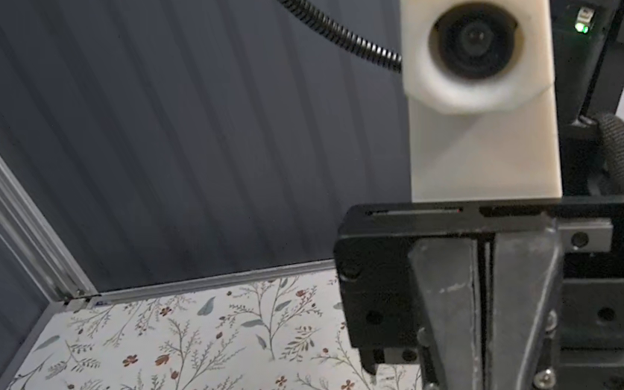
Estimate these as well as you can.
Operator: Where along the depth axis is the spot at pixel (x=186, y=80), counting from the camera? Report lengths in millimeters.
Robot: Estimated at 657 mm.
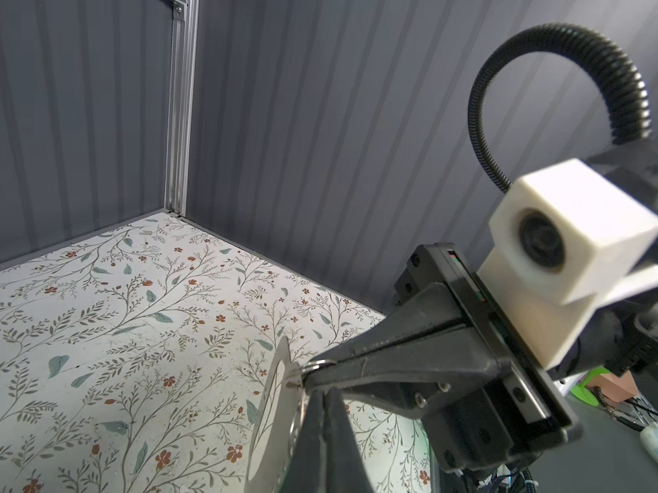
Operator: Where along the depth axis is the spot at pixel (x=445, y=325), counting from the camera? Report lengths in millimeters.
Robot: Estimated at 132 mm.
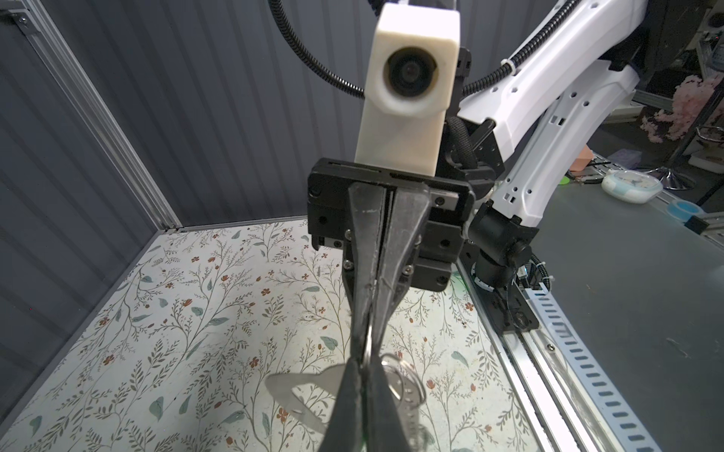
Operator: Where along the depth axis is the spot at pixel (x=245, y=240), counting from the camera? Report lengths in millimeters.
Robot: Estimated at 616 mm.
